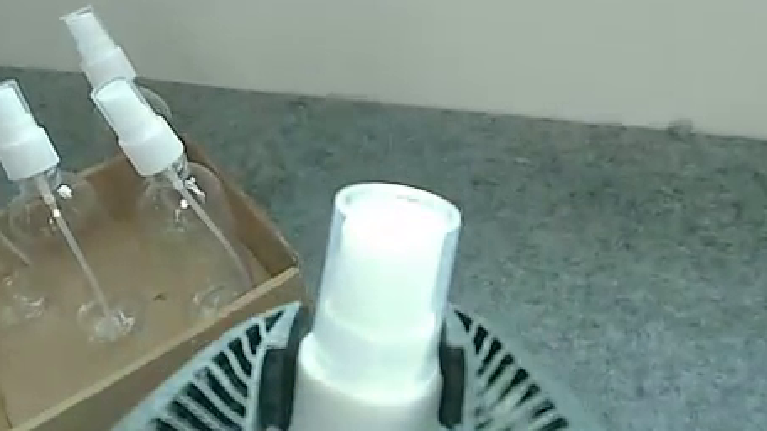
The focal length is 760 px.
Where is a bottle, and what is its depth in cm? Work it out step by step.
Location: (184, 211)
Edges: (136, 212), (210, 171)
Span in pixels = sqrt((210 - 136)^2 + (212 - 171)^2) = 85 px
Actual span: about 3.8 cm
Distance from the camera = focal length * actual span / span in pixels = 760 * 3.8 / 85 = 34.0 cm
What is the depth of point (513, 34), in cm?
45.9
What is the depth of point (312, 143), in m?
0.502
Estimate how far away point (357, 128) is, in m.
0.510
